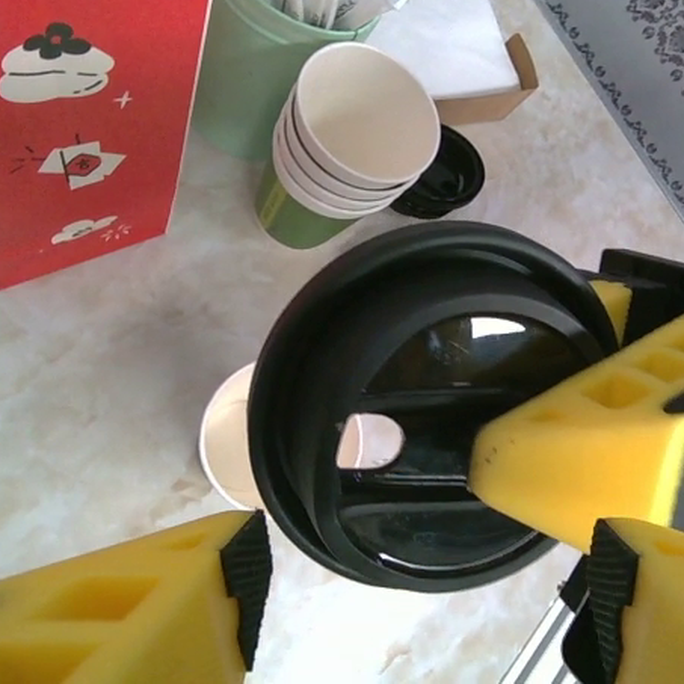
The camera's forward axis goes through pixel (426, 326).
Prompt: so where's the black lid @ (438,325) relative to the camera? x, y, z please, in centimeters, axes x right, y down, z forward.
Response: (0.2, 0.0, 11.6)

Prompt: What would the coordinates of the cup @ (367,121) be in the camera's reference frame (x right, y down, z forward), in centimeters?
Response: (-3.7, -13.1, 37.8)

